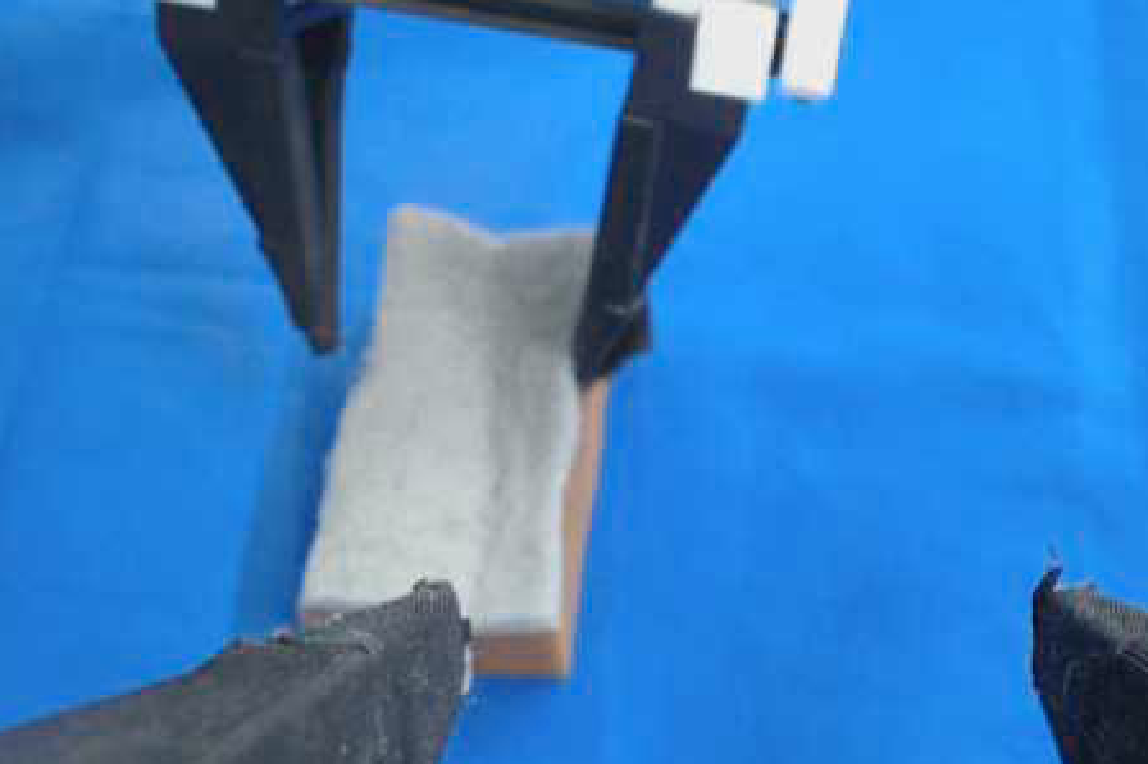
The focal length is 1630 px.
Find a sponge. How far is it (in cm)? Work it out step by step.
Position in the image: (467, 442)
Opposite edges: (341, 422), (597, 461)
Size in pixels = √((597 − 341)² + (461 − 422)²) = 259 px
Actual size ≈ 5.5 cm
Distance from the camera = focal length × actual size / size in pixels = 1630 × 5.5 / 259 = 34.6 cm
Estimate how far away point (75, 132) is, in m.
0.422
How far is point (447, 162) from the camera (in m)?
0.420
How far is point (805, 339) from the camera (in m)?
0.395
